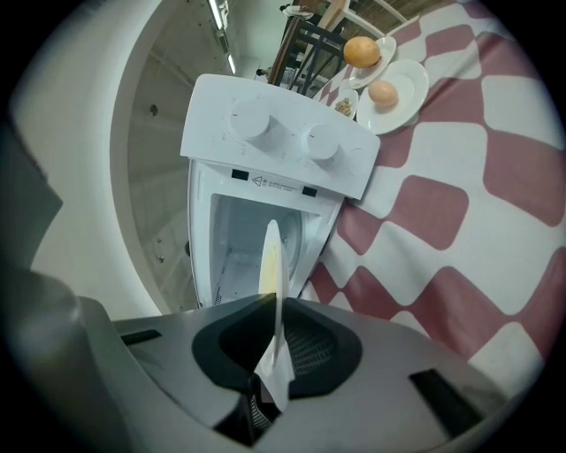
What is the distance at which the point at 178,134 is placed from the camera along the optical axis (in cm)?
224.9

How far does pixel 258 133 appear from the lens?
107 mm

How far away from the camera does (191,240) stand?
189 mm

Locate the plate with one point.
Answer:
[270,261]

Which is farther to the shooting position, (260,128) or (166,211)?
(166,211)

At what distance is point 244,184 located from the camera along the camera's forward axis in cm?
17.0

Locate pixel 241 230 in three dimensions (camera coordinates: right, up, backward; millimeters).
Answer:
(-148, -18, -473)

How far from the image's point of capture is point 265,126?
106 mm

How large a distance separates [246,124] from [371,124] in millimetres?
207

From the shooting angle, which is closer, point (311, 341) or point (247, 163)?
point (311, 341)

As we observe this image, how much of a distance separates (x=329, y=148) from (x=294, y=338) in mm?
175

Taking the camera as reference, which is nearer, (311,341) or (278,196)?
(311,341)

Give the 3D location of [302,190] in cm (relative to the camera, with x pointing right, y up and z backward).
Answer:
(2.8, 5.0, -18.8)

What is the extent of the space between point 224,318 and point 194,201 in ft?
0.538

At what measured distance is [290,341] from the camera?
89mm

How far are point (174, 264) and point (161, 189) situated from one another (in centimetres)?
197.4

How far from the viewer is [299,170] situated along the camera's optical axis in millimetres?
143

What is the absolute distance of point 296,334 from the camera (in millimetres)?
82
